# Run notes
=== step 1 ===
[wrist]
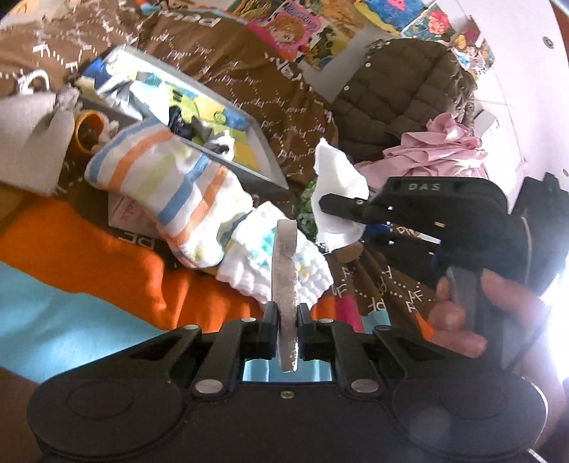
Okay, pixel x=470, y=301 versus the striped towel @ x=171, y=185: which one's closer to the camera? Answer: Pixel x=470, y=301
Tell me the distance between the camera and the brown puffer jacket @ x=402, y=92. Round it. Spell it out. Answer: Seventy-five centimetres
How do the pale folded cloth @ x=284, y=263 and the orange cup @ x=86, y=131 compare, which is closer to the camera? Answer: The pale folded cloth
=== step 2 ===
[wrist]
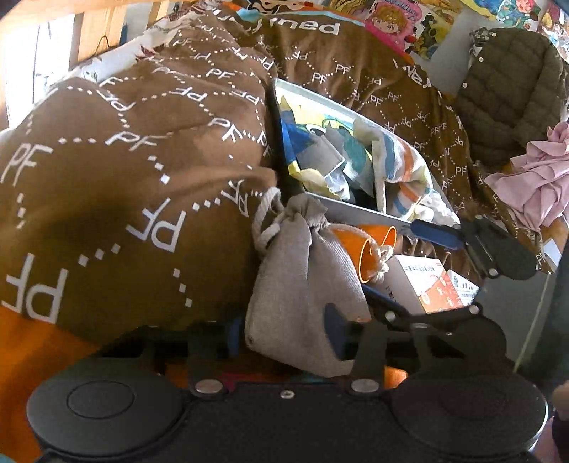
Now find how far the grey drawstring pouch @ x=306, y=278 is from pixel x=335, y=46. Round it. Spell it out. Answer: Fifty-seven centimetres
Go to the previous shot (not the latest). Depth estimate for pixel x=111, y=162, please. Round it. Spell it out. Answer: Fifteen centimetres
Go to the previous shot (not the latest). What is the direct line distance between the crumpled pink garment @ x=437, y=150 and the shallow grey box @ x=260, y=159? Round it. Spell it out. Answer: Forty-nine centimetres
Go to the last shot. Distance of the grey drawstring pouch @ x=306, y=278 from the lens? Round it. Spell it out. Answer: Fifteen centimetres
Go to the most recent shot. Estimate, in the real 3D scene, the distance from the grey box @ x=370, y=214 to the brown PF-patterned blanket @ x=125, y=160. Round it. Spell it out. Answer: Twenty-three centimetres
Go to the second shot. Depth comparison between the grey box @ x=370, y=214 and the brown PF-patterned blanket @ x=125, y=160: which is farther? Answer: The grey box
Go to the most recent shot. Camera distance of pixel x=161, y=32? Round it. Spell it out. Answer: Thirty-one centimetres
